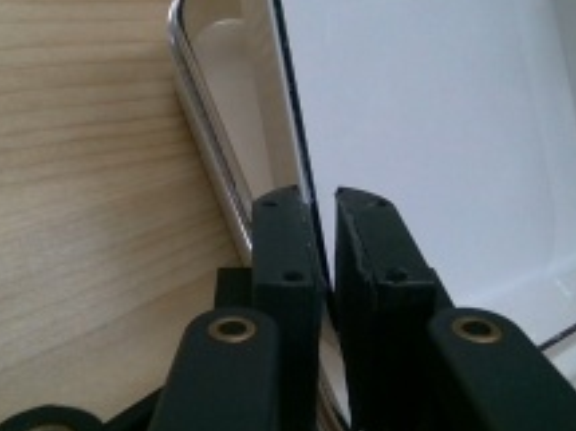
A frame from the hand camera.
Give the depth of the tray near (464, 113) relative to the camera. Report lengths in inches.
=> ~7.2 inches
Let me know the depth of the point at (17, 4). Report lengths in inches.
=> ~6.1 inches
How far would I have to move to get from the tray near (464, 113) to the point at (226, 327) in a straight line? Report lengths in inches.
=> ~5.3 inches
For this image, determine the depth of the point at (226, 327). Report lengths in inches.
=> ~2.9 inches
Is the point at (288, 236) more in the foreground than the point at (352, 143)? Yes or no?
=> yes
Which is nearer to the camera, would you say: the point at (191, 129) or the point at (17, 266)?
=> the point at (17, 266)
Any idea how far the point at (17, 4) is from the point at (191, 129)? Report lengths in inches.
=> ~2.3 inches
